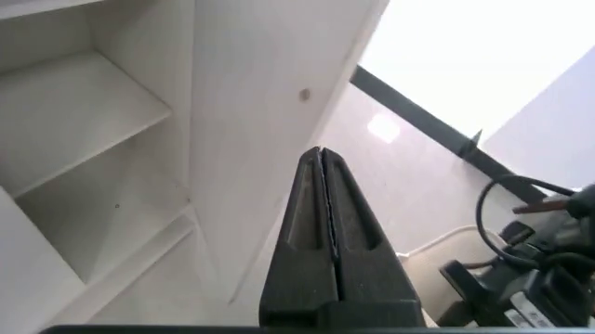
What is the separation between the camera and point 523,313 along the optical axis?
224 millimetres

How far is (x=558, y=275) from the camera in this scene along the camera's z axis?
0.229m

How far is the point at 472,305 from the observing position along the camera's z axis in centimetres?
27.9

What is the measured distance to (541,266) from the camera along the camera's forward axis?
245 millimetres

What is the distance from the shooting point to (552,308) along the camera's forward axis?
0.702ft

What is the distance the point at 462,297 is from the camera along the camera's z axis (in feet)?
0.934
